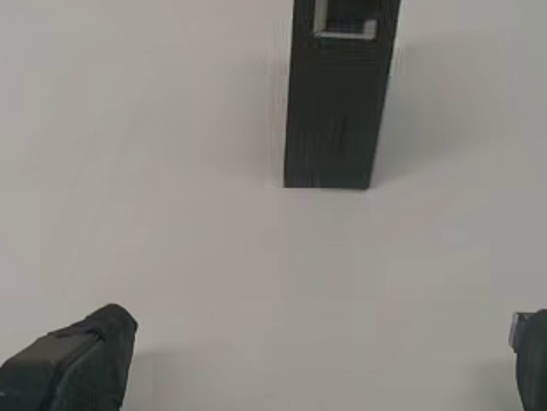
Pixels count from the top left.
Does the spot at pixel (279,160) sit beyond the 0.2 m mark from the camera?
No

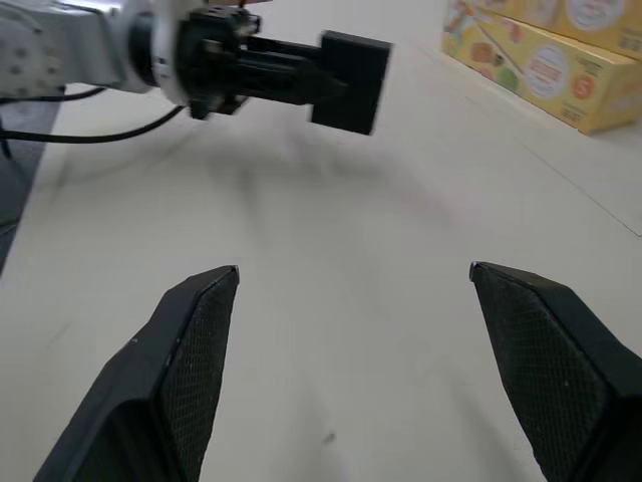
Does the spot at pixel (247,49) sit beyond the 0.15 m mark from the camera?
Yes

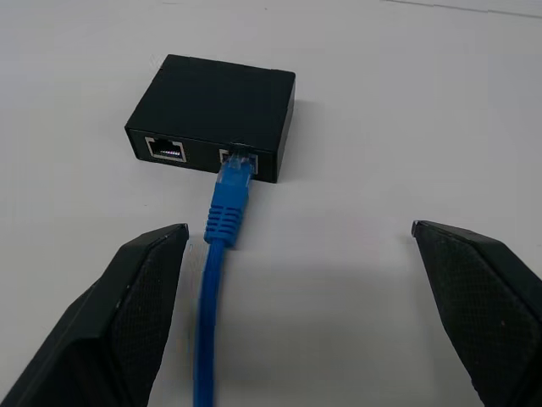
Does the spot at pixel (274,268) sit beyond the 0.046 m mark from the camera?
Yes

